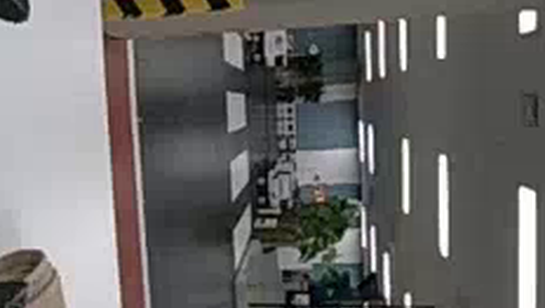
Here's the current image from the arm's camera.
- Work out how far the spot at <334, 231> is from the camera's viewpoint. Give it in meters.
= 10.17
- Work out how far the spot at <386, 203> is from the camera's viewpoint. Give it in meters.
= 10.90
- Work out how far the spot at <186, 283> is from the camera's viewpoint. Give it in meters.
= 4.18
- Work out how far the spot at <442, 163> is from the camera's viewpoint. Give it in meters.
= 6.63
- Work out how far the spot at <193, 208> is from the camera's viewpoint. Give it in meters.
= 4.56
- Work out how far the spot at <435, 288> is from the camera's viewpoint. Give it in meters.
= 7.36
- What distance separates the spot at <193, 208> from the spot at <442, 163>? Give it in meters.
= 3.54
